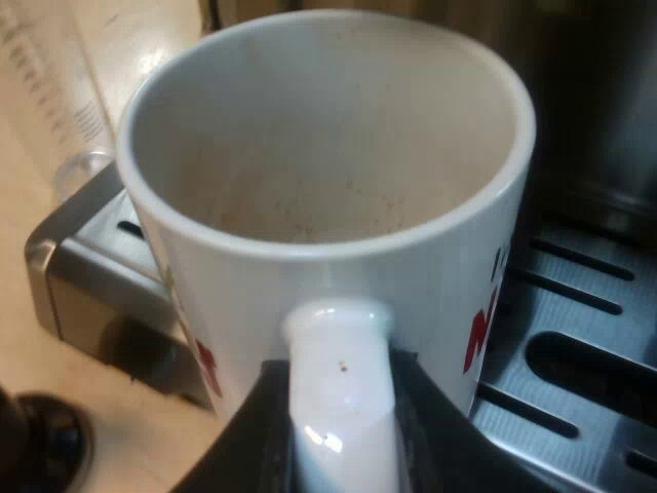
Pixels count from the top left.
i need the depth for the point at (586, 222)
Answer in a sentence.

The camera sees the point at (586, 222) at a depth of 22.7cm.

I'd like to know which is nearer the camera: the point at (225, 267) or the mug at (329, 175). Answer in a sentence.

Of the point at (225, 267) and the mug at (329, 175), nearest the camera position is the point at (225, 267).

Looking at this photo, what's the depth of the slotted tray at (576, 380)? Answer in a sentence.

Seen from the camera, the slotted tray at (576, 380) lies at a depth of 19.3cm.

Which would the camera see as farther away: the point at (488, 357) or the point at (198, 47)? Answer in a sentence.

Between the point at (198, 47) and the point at (488, 357), the one that lies farther from the camera is the point at (488, 357).

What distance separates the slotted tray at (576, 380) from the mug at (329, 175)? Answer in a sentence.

A straight line from the slotted tray at (576, 380) to the mug at (329, 175) would be 9.8cm long.

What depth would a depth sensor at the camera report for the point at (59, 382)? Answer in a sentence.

In this image, the depth of the point at (59, 382) is roughly 26.3cm.

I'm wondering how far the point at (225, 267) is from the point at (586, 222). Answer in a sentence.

The segment joining the point at (586, 222) and the point at (225, 267) has a length of 16.3cm.

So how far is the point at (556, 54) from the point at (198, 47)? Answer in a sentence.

The real-world distance between the point at (556, 54) and the point at (198, 47) is approximately 12.0cm.

